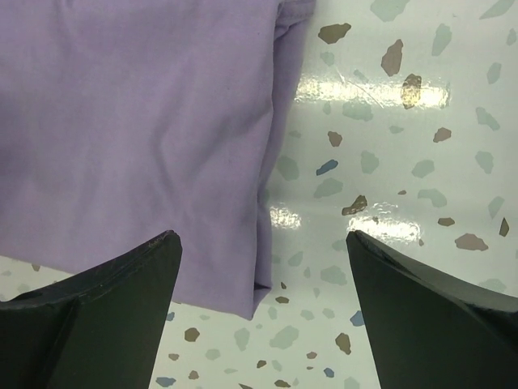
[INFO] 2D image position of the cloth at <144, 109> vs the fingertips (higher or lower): higher
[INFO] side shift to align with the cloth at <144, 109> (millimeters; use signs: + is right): -76
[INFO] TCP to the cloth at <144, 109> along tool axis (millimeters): 92
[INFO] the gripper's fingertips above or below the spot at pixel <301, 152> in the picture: below
